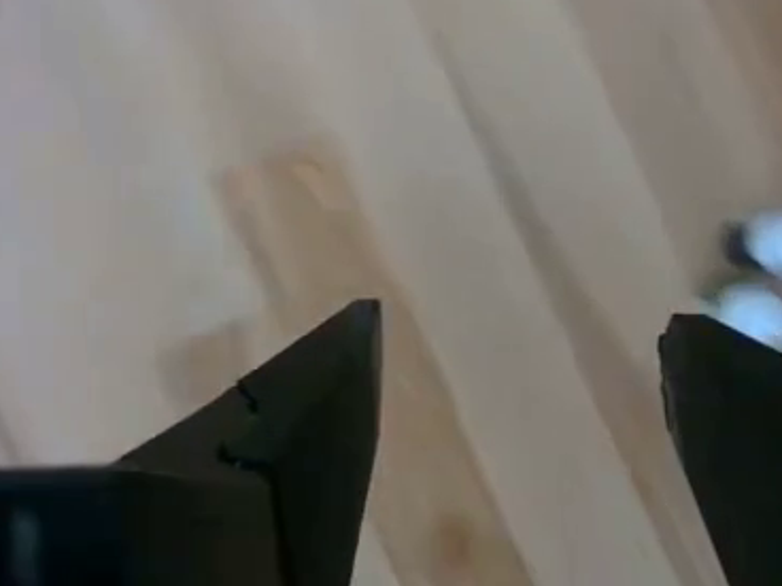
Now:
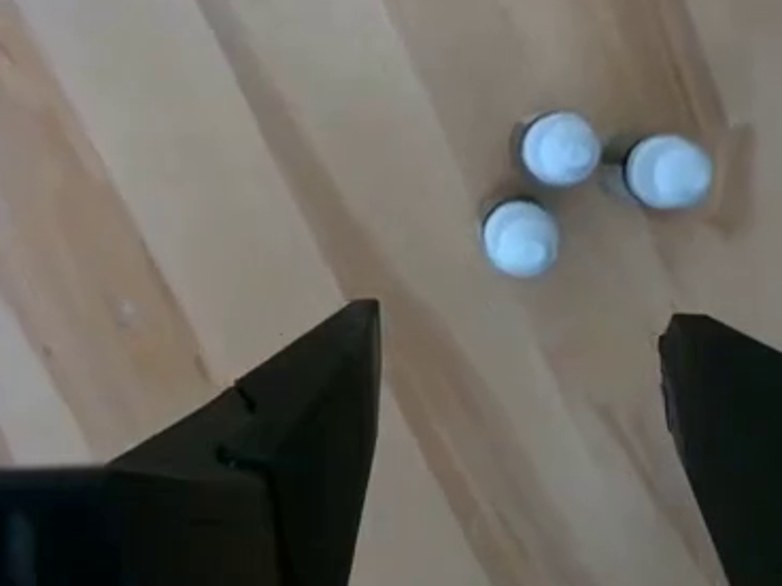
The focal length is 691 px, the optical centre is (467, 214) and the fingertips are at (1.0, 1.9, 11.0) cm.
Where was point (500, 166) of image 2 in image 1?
[713, 262]
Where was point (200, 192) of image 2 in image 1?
[468, 288]
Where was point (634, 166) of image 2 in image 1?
out of view
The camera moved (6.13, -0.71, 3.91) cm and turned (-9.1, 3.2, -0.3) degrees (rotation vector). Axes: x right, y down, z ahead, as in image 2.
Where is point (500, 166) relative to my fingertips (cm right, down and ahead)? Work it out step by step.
In image 1: (713, 262)
Lens distortion: small
Corrected for the turn = (713, 262) rotated by (9.1, -3.2, 0.3) degrees = (671, 153)
Parallax in x = 671 − 500 = 171 px
Pixels from centre = 671 − 467 = 204 px
Depth = (focal length × move right − pixels from centre × move ahead) / parallax = (691 × 6.13 − 204 × 3.91) / 171 = (4235.83 − 797.64) / 171 = 3438.19 / 171 = 20.1 cm
Right of the camera = (x − centre x) × depth / focal length = (500 − 467) × 20.1 / 691 = 1.0 cm
Down from the camera = (y − centre y) × depth / focal length = (166 − 214) × 20.1 / 691 = -1.4 cm
From the fingertips = (right, down, depth) − fingertips = (1.0, -1.4, 20.1) − (1.0, 1.9, 11.0) = (0.0, -3.3, 9.1) cm
Between the fingers? no
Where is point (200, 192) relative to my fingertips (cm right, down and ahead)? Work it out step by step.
In image 1: (468, 288)
Lens distortion: small
Corrected for the turn = (468, 288) rotated by (9.1, -3.2, 0.3) degrees = (429, 178)
Parallax in x = 429 − 200 = 229 px
Pixels from centre = 429 − 467 = -38 px
Depth = (focal length × move right − pixels from centre × move ahead) / parallax = (691 × 6.13 − (-38) × 3.91) / 229 = (4235.83 − (-148.58)) / 229 = 4384.41 / 229 = 19.1 cm
Right of the camera = (x − centre x) × depth / focal length = (200 − 467) × 19.1 / 691 = -7.4 cm
Down from the camera = (y − centre y) × depth / focal length = (192 − 214) × 19.1 / 691 = -0.6 cm
From the fingertips = (right, down, depth) − fingertips = (-7.4, -0.6, 19.1) − (1.0, 1.9, 11.0) = (-8.4, -2.5, 8.1) cm
Between the fingers? no
